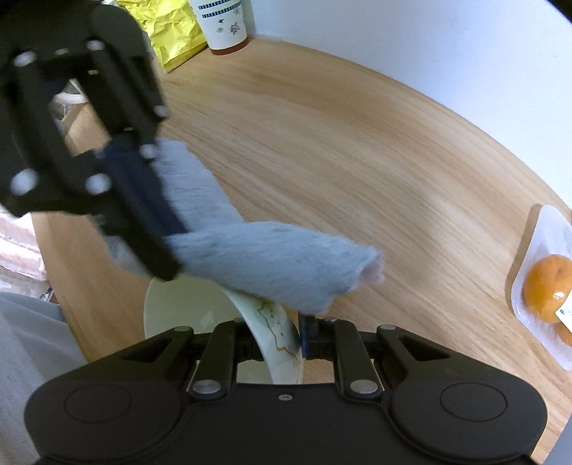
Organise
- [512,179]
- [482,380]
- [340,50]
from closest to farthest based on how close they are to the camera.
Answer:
1. [482,380]
2. [512,179]
3. [340,50]

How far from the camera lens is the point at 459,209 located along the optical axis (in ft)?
0.870

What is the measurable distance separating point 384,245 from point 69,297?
44.4 cm

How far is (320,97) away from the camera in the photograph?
34.2 centimetres

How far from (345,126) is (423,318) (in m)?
0.253

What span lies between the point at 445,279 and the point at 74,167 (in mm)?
309

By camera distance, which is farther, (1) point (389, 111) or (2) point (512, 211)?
(1) point (389, 111)

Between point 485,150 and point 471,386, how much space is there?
37.8 centimetres

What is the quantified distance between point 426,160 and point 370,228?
0.126m

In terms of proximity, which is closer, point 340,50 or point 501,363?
point 501,363

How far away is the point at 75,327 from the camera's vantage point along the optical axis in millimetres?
283

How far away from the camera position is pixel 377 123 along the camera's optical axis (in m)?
0.315

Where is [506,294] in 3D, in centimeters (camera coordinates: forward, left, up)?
(22.6, -25.0, -5.3)

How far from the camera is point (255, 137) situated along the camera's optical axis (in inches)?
13.04

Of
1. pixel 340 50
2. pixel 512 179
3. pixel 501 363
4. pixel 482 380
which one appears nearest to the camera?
pixel 482 380

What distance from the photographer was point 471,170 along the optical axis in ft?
0.911

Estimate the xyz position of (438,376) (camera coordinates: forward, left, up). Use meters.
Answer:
(0.054, -0.038, -0.033)

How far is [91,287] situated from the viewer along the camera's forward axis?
297mm

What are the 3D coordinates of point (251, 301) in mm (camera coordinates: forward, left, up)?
(111, 16, -23)

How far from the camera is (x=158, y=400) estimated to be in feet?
0.157

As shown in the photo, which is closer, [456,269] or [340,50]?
[456,269]

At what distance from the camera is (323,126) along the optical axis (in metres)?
0.323

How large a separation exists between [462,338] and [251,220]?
10.42 inches
